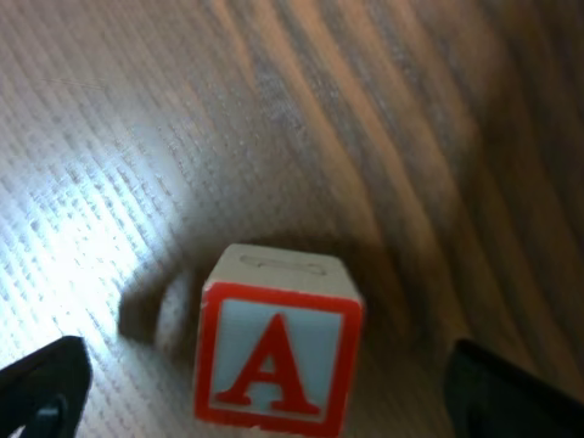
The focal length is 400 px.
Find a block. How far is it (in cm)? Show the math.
Location: (280, 323)
Edge pixels: (200, 329), (355, 351)
Apparent size = √((355 − 200)² + (351 − 329)²) = 157 px
Physical size ≈ 3.0 cm
Depth = focal length × physical size / apparent size = 400 × 3.0 / 157 = 7.6 cm
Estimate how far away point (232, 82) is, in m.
0.098
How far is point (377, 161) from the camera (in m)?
0.100
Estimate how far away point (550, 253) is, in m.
0.102
